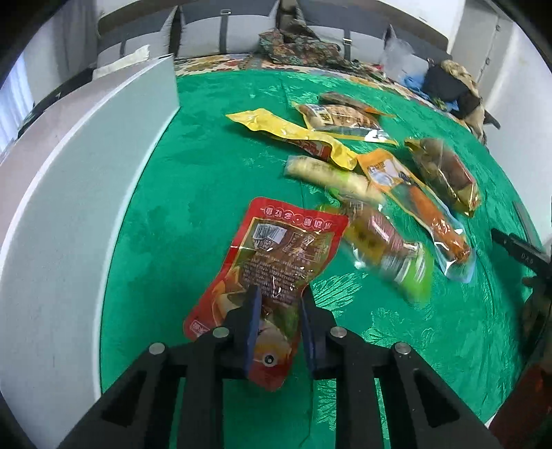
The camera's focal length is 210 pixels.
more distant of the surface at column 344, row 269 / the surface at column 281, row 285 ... the surface at column 344, row 269
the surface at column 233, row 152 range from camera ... 21 cm
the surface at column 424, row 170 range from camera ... 21 cm
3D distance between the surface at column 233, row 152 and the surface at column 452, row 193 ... 26 cm
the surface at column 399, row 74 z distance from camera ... 79 cm
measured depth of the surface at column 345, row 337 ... 7 cm
